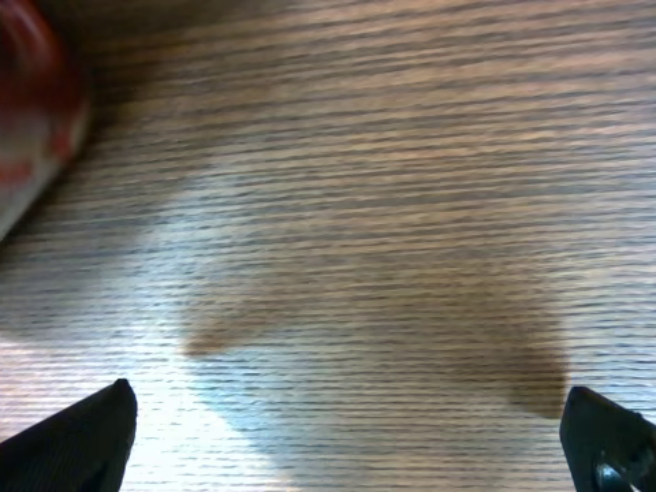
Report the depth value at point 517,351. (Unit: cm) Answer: Approximately 9.7 centimeters.
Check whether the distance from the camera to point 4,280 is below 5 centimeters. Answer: no
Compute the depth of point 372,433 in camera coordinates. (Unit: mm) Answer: Close to 109 millimeters.
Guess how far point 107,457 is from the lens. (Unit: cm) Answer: It's roughly 8.7 centimeters from the lens.
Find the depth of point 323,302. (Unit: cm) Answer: Roughly 10.2 centimeters.
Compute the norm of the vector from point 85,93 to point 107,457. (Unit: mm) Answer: Close to 74 millimeters.
